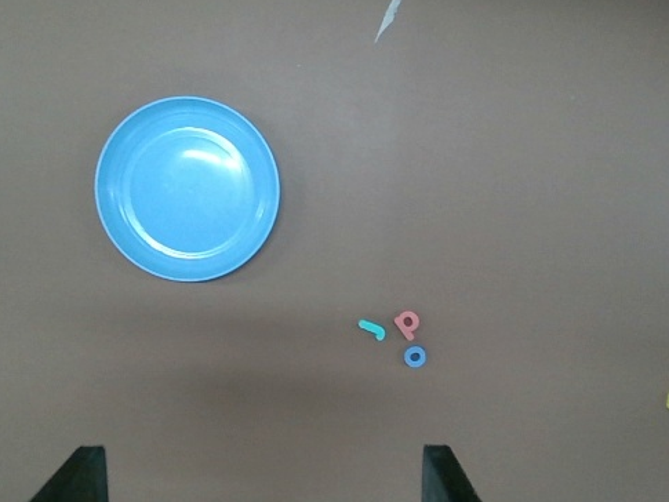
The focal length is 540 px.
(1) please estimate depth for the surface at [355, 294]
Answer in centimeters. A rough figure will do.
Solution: 62
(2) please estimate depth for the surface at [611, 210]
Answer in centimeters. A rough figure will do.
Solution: 63
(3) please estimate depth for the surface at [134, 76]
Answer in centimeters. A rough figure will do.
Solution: 58
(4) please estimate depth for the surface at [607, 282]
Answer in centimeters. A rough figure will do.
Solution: 64
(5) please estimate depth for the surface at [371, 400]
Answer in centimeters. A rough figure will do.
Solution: 63
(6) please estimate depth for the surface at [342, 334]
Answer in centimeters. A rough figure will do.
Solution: 62
